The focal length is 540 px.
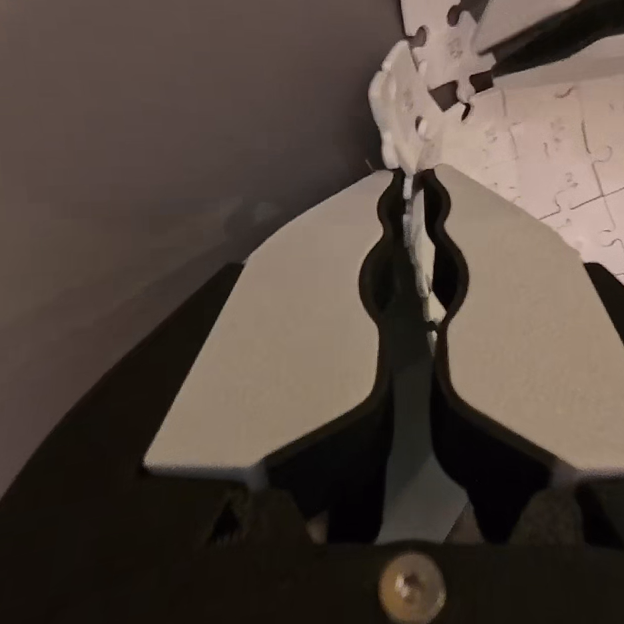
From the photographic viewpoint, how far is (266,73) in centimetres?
11.6

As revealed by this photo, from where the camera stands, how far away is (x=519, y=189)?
0.508ft

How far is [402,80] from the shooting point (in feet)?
0.386

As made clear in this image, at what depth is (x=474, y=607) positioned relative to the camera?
0.168 feet

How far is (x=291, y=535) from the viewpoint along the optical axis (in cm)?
6.2

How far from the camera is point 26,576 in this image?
66 mm

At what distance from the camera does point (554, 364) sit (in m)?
0.073
